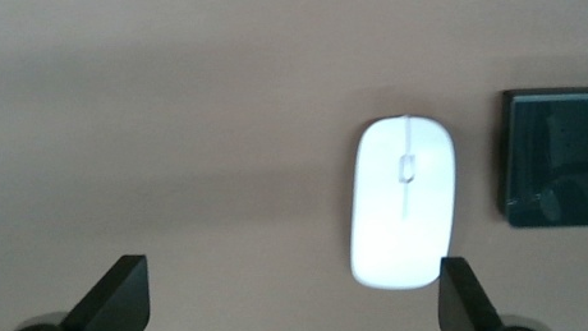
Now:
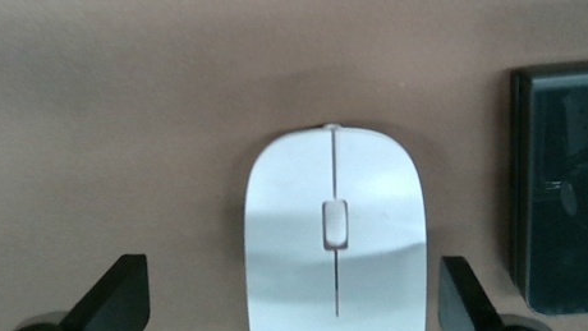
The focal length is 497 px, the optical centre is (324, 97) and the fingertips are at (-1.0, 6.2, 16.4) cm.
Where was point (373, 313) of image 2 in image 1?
[424, 220]
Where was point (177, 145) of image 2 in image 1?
[318, 120]
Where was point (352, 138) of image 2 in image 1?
[418, 123]
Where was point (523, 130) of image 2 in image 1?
[509, 124]
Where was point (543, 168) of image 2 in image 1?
[520, 145]
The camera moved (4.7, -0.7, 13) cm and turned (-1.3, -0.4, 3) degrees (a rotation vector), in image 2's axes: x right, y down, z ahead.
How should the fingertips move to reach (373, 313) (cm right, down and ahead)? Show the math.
Match in image 1: (424, 220)
Lens distortion: small
Without the rotation = (424, 220) rotated by (1.3, 0.4, -3) degrees = (433, 203)
Parallax in y = 203 - 313 = -110 px
Pixels from centre = 203 - 97 = 106 px
Depth = (focal length × move down - pixels from centre × move ahead) / parallax = (497 × (-0.7) - 106 × 13) / (-110) = (-347.9 - 1378) / (-110) = -1725.9 / (-110) = 15.7 cm
Right of the camera = (x - centre x) × depth / focal length = (373 - 324) × 15.7 / 497 = 1.5 cm
Down from the camera = (y - centre y) × depth / focal length = (313 - 97) × 15.7 / 497 = 6.8 cm
Offset = (right, down, depth) - fingertips = (1.5, 6.8, 15.7) - (-1.0, 6.2, 16.4) = (2.5, 0.6, -0.7) cm
Would closing now pinch that exact spot? maybe
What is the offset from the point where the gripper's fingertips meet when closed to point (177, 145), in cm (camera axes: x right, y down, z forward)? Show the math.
Match in image 1: (318, 120)
Lens distortion: small
Without the rotation = (318, 120) rotated by (1.3, 0.4, -3) degrees = (322, 109)
Parallax in x = 322 - 177 = 145 px
Pixels from centre = 322 - 324 = -2 px
Depth = (focal length × move right - pixels from centre × move ahead) / parallax = (497 × 4.7 - (-2) × 13) / 145 = (2335.9 - (-26)) / 145 = 2361.9 / 145 = 16.3 cm
Right of the camera = (x - centre x) × depth / focal length = (177 - 324) × 16.3 / 497 = -4.8 cm
Down from the camera = (y - centre y) × depth / focal length = (145 - 97) × 16.3 / 497 = 1.6 cm
Offset = (right, down, depth) - fingertips = (-4.8, 1.6, 16.3) - (-1.0, 6.2, 16.4) = (-3.8, -4.6, -0.1) cm
Would closing now pinch that exact spot? no
